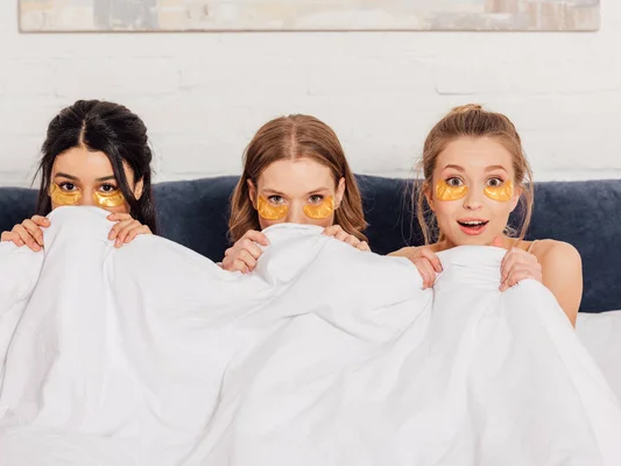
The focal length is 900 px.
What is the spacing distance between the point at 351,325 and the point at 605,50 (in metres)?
1.46

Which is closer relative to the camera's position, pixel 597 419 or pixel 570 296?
pixel 597 419

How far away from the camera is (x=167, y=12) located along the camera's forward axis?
2.50 meters

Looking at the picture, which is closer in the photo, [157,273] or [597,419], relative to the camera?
[597,419]

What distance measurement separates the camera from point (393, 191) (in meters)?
2.33

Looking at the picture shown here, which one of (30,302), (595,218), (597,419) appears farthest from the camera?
(595,218)

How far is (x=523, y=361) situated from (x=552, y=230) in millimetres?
951

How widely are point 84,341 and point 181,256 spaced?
10.5 inches

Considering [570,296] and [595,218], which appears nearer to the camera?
[570,296]

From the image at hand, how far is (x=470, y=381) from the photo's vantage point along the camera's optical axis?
4.77 ft

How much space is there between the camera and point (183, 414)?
1.52m

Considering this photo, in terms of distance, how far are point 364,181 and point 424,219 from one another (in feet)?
0.61

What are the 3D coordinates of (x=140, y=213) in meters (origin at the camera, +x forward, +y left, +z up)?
(2.00, 0.38, 0.04)

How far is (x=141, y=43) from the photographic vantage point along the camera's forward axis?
8.30ft

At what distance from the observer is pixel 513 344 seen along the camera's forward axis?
1468 mm

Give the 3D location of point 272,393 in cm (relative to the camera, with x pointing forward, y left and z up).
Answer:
(145, 6, -26)

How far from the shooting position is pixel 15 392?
5.02ft

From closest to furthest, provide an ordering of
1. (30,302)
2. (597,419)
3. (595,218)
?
(597,419)
(30,302)
(595,218)

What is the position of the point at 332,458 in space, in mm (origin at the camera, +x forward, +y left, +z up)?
(1376, -34, -343)

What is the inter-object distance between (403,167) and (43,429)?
1.45 m

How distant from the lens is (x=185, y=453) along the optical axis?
1.45m

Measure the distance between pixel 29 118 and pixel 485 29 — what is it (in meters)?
1.31

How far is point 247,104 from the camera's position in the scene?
256 cm
